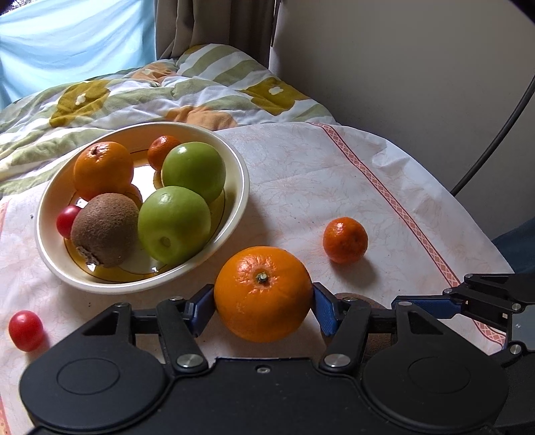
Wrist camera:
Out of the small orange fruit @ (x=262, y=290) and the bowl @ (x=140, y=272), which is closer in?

small orange fruit

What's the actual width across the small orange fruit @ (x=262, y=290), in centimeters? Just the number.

5

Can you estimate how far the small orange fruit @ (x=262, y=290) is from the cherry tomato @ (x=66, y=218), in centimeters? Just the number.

18

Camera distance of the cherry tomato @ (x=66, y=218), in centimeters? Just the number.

16

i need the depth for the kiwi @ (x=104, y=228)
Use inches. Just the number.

6

